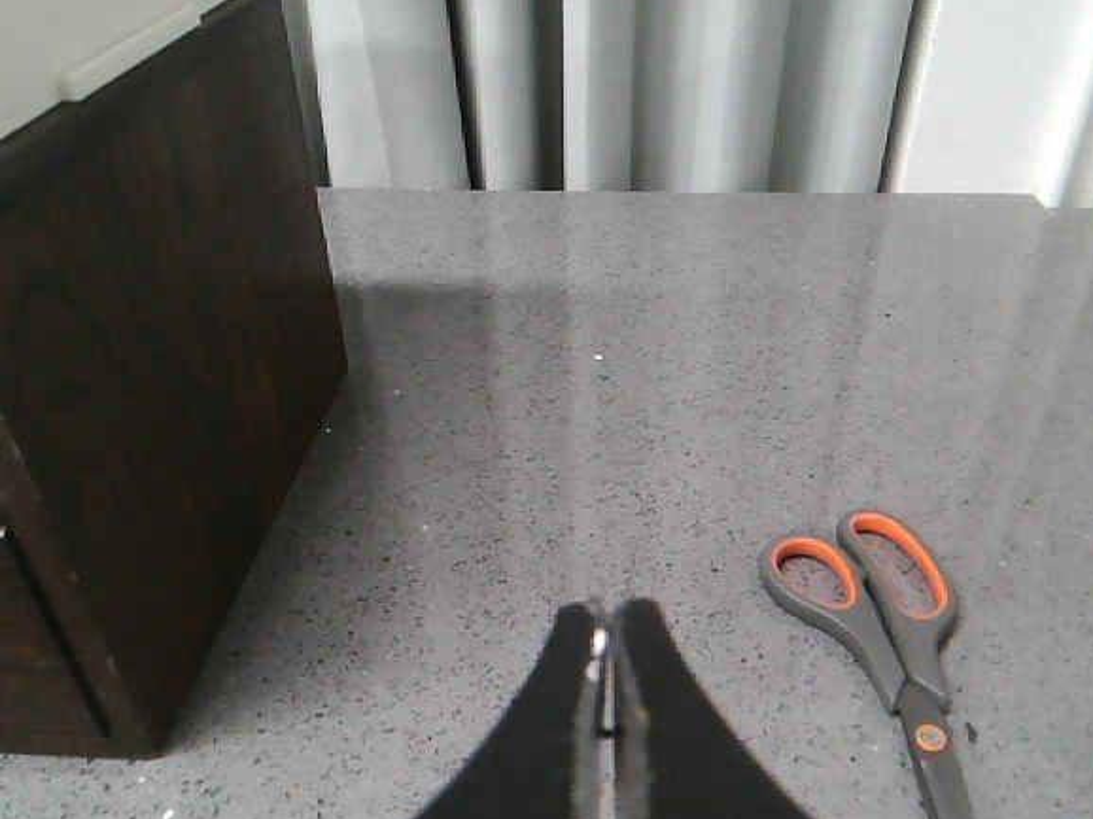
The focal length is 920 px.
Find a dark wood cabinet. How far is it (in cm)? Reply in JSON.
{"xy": [152, 360], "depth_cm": 31.6}
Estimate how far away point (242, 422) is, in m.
0.392
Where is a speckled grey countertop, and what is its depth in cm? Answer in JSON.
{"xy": [662, 396], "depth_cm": 51.9}
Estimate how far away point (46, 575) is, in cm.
27.7
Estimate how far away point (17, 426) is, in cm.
25.0
